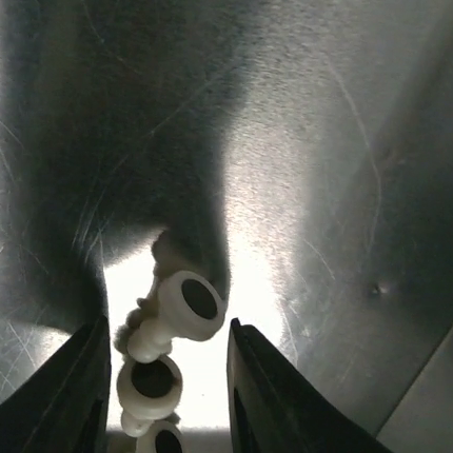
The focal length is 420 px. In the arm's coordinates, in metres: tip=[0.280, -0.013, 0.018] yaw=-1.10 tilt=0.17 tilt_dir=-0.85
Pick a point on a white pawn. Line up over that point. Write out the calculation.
White pawn: at (149, 387)
Going straight down, the gripper lands at: (170, 345)
Gap right in the image ≈ -0.005 m
Gap up in the image ≈ -0.008 m
Image right, in the arm's axes = (cos(yaw), sin(yaw)) = (cos(-1.10), sin(-1.10)) = (0.454, -0.891)
Image up, in the arm's axes = (-sin(yaw), cos(yaw)) = (0.891, 0.454)
Move = gap right × image right + gap up × image up = -0.005 × (0.454, -0.891) + (-0.008) × (0.891, 0.454) = (-0.009, 0.001) m
Goal = tip + move = (0.280, -0.013) + (-0.009, 0.001) = (0.271, -0.012) m
Distance to move = √((-0.009)² + 0.001²) = 0.009 m
Lined up before the move (within 0.02 m)? 0.009 < 0.02, so yes
